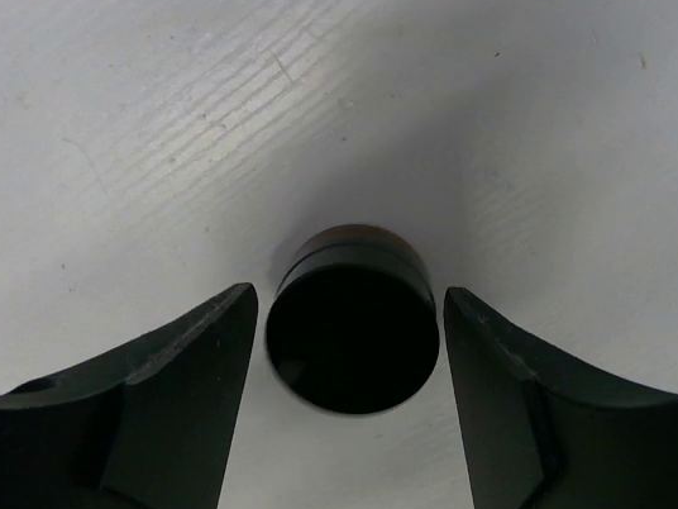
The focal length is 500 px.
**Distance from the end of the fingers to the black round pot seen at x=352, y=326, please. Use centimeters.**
1.3

